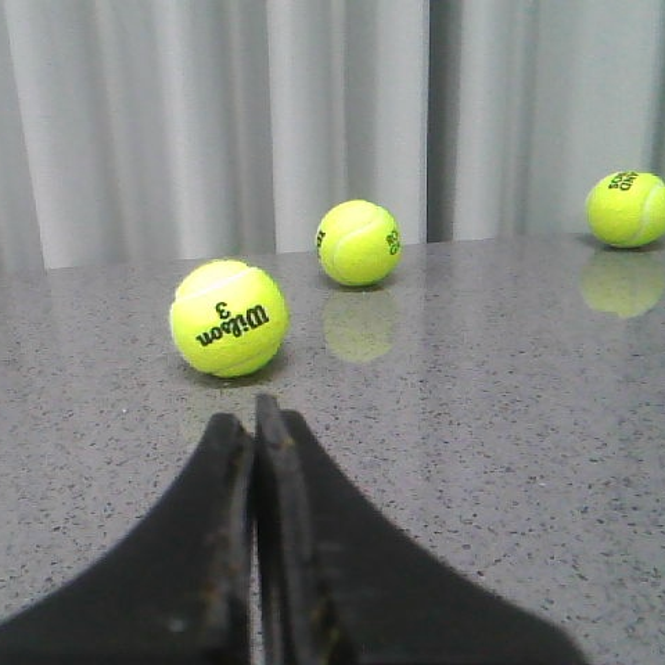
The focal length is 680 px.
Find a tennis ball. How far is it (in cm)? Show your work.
Location: (230, 317)
Edges: (173, 302), (282, 335)
Apparent size = √((282 − 173)² + (335 − 302)²) = 114 px
Physical size ≈ 6.4 cm
Distance from the camera = focal length × physical size ÷ apparent size = 680 × 6.4 ÷ 114 = 38.2 cm
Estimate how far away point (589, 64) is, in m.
0.633
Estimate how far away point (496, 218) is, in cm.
67.2
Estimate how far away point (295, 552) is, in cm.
8.1
